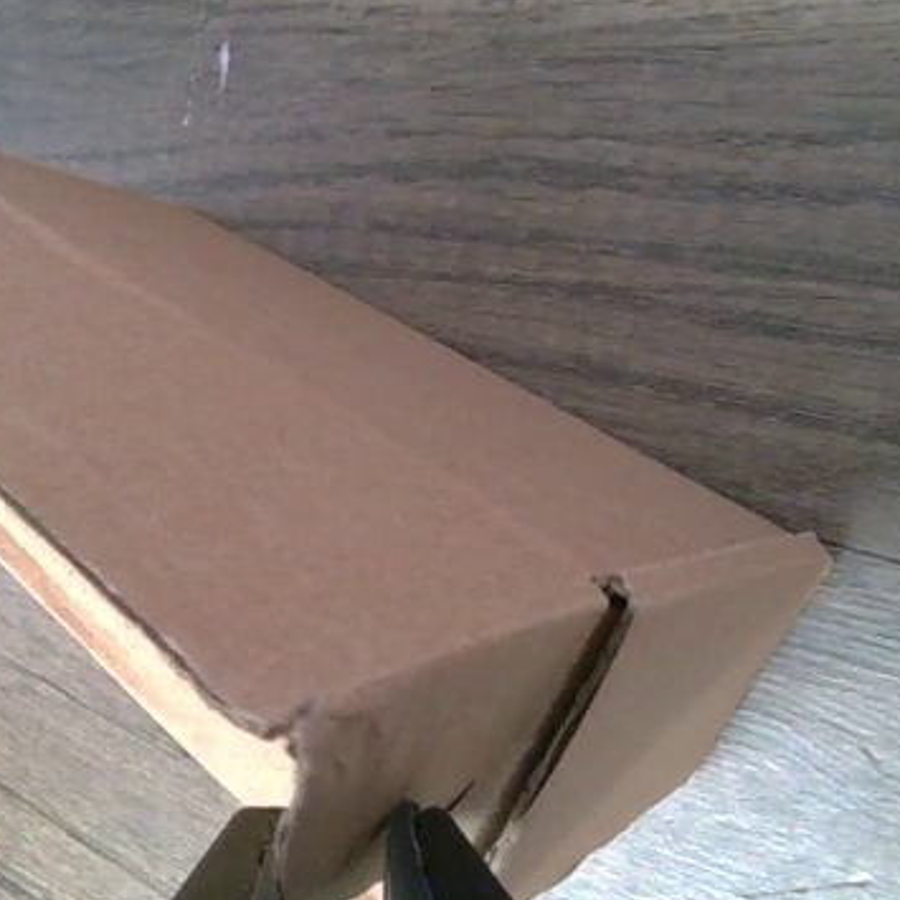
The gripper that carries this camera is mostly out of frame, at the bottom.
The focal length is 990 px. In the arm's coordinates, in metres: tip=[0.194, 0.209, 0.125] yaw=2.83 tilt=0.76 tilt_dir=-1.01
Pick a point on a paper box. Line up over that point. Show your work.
Paper box: pixel (366, 571)
Going straight down, the gripper lands at: (341, 864)
Offset right in the picture ≈ 0.002 m
Offset up in the picture ≈ 0.028 m
Picture right, in the arm's axes = (cos(yaw), sin(yaw)) = (cos(2.83), sin(2.83)) = (-0.952, 0.307)
Picture up, in the arm's axes = (-sin(yaw), cos(yaw)) = (-0.307, -0.952)
Move = offset right × picture right + offset up × picture up = 0.002 × (-0.952, 0.307) + 0.028 × (-0.307, -0.952) = (-0.010, -0.026) m
New position = tip + move = (0.194, 0.209) + (-0.010, -0.026) = (0.184, 0.183) m
Length of the move = √((-0.010)² + (-0.026)²) = 0.028 m
Lined up already (within 0.02 m)? 0.028 ≥ 0.02, so no
